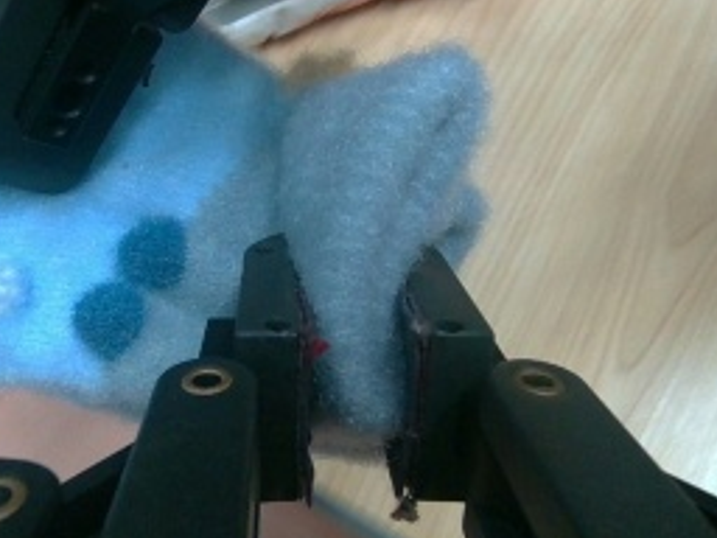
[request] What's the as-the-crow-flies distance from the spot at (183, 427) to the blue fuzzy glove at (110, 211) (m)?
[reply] 0.064
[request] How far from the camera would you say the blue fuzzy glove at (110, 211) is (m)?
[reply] 0.110
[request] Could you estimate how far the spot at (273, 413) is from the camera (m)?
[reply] 0.073
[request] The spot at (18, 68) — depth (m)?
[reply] 0.085
